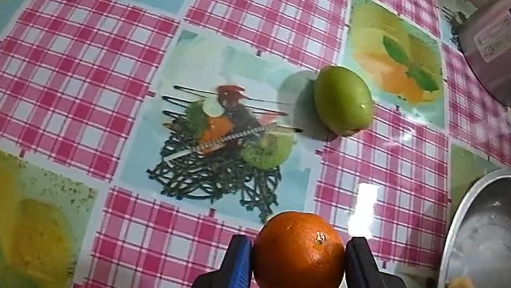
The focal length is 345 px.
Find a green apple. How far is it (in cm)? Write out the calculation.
Location: (343, 99)
Edges: (330, 66), (355, 133)
Span in pixels = sqrt((355 - 330)**2 + (133 - 66)**2) = 72 px
True span ~ 4.9 cm
Distance from the camera = focal length * true span / span in pixels = 345 * 4.9 / 72 = 23.5 cm
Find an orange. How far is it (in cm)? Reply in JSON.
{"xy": [299, 267], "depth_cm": 11.0}
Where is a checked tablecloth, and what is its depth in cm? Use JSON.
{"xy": [76, 73], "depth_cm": 18.5}
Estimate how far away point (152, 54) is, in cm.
21.1
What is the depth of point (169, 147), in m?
0.20
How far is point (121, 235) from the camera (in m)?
0.17
